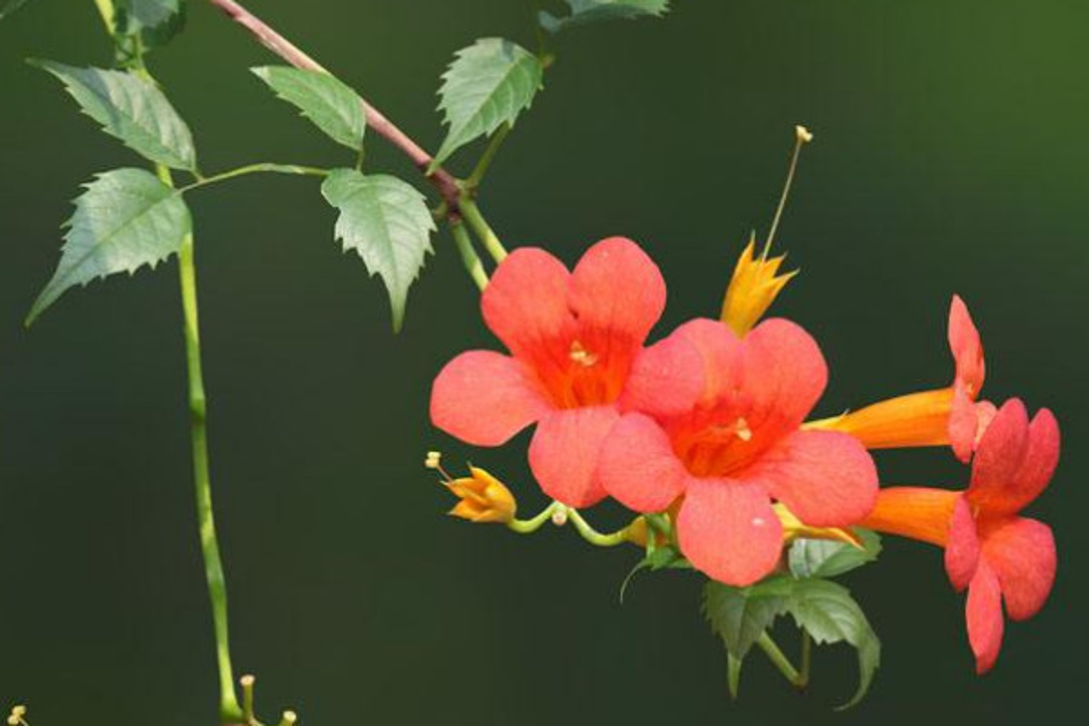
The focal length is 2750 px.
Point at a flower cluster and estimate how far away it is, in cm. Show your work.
Pixel: (741, 429)
Edge pixels: (463, 353), (1046, 527)
Apparent size = √((1046 − 463)² + (527 − 353)²) = 608 px
Actual size ≈ 14.9 cm
Distance from the camera = focal length × actual size / apparent size = 2750 × 14.9 / 608 = 67.4 cm
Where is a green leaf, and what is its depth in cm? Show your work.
Pixel: (117, 231)
Edge pixels: (28, 316), (173, 189)
Apparent size = √((173 − 28)² + (316 − 189)²) = 193 px
Actual size ≈ 4.8 cm
Distance from the camera = focal length × actual size / apparent size = 2750 × 4.8 / 193 = 68.4 cm
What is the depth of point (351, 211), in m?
0.69
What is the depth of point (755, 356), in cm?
66.5
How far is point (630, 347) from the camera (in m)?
0.68
